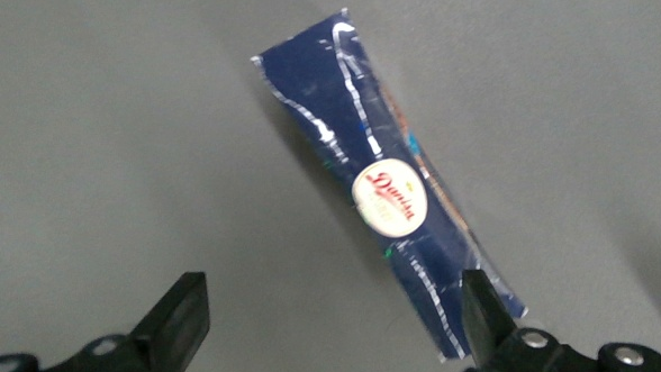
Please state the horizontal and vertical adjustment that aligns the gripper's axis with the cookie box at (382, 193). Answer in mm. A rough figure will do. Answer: Aligning the claw with the cookie box at (382, 193) in the tool frame takes 20 mm right and 28 mm up.
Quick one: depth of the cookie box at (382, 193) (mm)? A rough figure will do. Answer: The cookie box at (382, 193) sits about 166 mm away.
